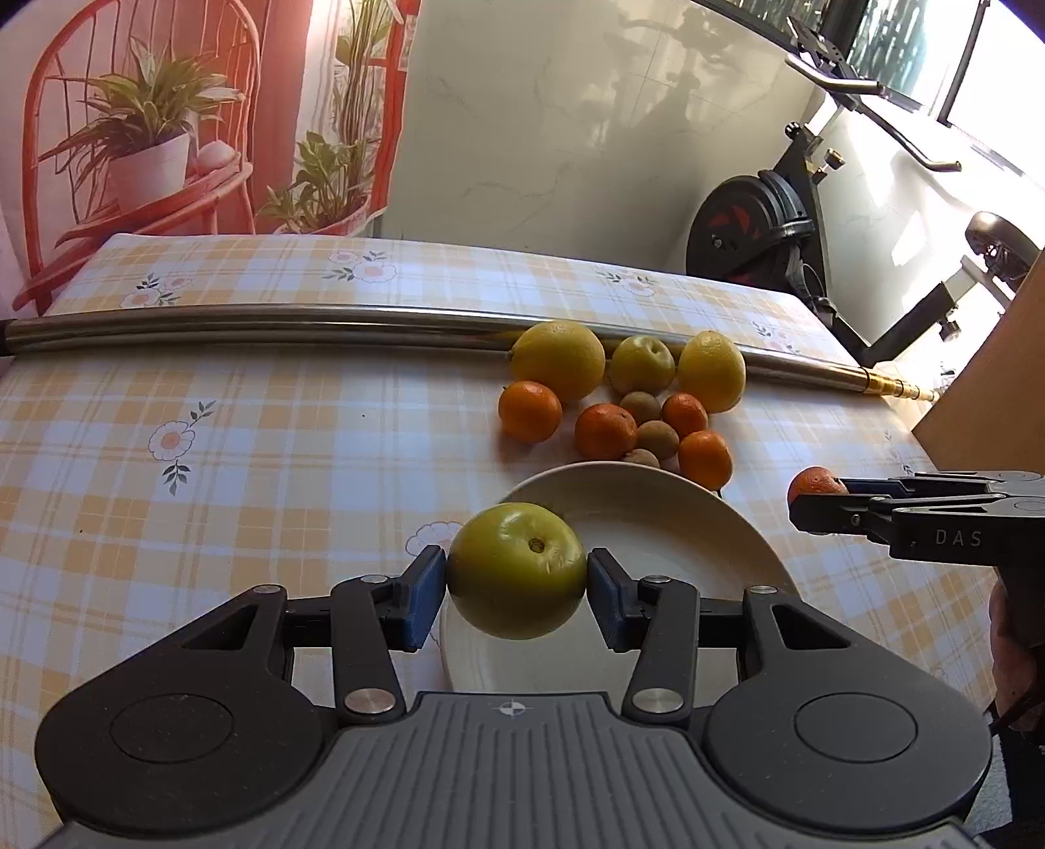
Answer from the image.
Question: Comparing closeness to the camera, which of these claims is a mistake: the lemon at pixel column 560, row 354 is nearer or the green apple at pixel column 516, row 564 is nearer?
(1) the lemon is nearer (2) the green apple is nearer
Answer: 1

Question: If pixels are streamed from the bottom row upward, does the lemon arrive before the green apple?
(1) yes (2) no
Answer: 2

